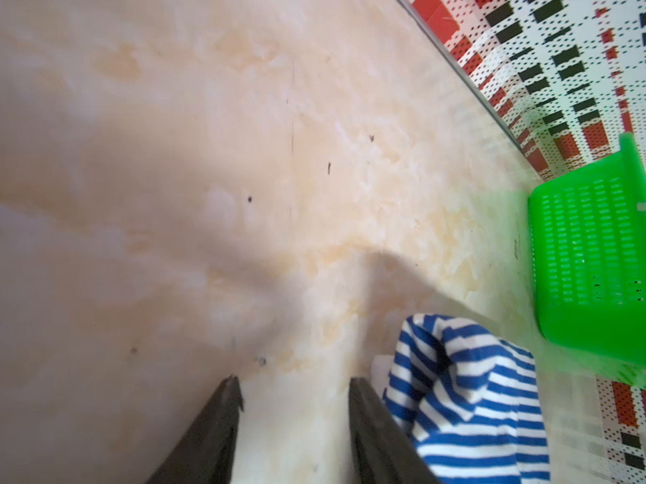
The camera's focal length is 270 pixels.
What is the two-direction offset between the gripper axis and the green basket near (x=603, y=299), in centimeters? Right 31.6cm / down 8.5cm.
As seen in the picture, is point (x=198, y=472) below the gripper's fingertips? Yes.
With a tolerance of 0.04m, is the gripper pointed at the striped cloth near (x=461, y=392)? No.
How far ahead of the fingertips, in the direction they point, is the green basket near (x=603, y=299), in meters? 0.153m.
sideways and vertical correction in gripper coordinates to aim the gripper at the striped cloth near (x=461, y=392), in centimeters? Right 7.5cm / down 2.2cm.
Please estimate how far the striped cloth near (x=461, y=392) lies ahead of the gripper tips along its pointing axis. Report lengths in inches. 0.6in.
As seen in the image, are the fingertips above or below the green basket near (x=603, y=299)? Below.
